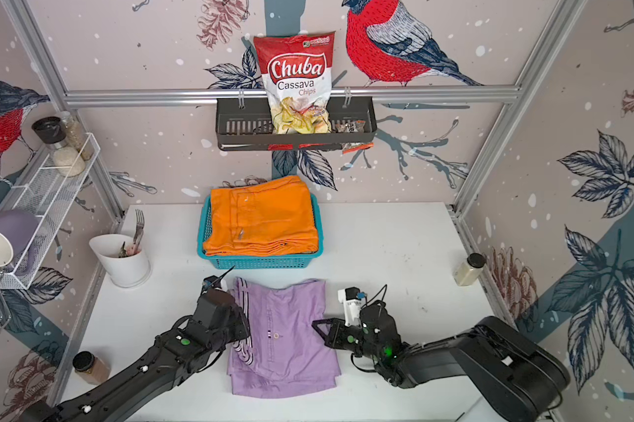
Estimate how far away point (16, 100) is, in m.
0.813
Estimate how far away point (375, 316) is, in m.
0.735
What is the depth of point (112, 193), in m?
1.215
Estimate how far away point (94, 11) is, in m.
0.811
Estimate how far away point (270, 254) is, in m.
0.971
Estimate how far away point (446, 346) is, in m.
0.570
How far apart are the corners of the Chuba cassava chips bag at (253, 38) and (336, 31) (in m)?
0.185
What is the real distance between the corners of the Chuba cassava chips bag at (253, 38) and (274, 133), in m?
0.212
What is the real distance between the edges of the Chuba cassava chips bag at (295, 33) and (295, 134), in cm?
21.9
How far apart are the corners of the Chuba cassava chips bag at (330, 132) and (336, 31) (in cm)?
21.9
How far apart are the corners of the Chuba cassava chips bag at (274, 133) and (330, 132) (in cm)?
13.9
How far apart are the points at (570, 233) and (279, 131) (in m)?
0.710
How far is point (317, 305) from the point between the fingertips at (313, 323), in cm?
4.8
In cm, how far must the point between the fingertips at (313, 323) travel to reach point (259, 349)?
15.1
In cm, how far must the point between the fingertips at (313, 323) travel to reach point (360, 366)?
15.9
